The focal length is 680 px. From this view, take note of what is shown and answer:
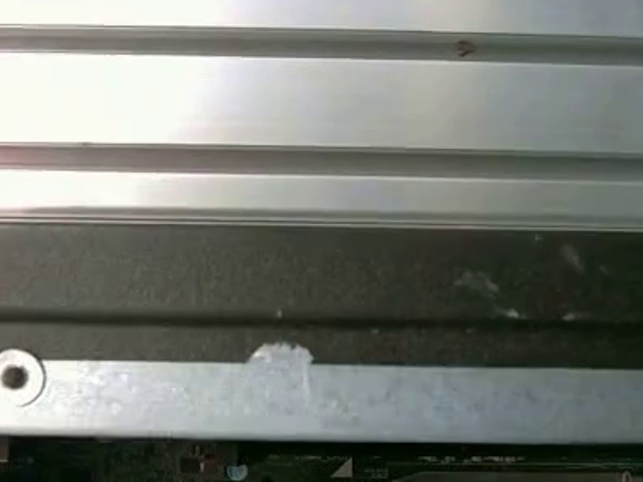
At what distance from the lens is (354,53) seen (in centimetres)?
23.6

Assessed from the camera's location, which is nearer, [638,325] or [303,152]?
[638,325]

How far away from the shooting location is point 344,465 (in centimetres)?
20.4

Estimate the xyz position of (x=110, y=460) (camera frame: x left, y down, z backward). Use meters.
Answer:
(0.065, 0.067, -0.209)

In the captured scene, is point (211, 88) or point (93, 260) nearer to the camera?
point (93, 260)

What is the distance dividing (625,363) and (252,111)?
193mm

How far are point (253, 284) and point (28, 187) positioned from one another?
20.3cm

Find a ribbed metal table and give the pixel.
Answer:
(378, 91)

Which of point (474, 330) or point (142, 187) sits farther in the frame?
point (142, 187)

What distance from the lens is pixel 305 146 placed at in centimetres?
23.3

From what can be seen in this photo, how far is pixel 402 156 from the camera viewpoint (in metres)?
0.233

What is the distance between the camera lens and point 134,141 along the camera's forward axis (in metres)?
0.236

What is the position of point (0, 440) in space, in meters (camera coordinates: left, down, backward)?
(0.086, 0.054, -0.185)

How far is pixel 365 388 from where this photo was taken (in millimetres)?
58

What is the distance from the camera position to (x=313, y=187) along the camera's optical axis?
23.3 centimetres

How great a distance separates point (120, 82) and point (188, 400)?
199 millimetres

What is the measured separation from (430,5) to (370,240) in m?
0.197

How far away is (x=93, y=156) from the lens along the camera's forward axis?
237mm
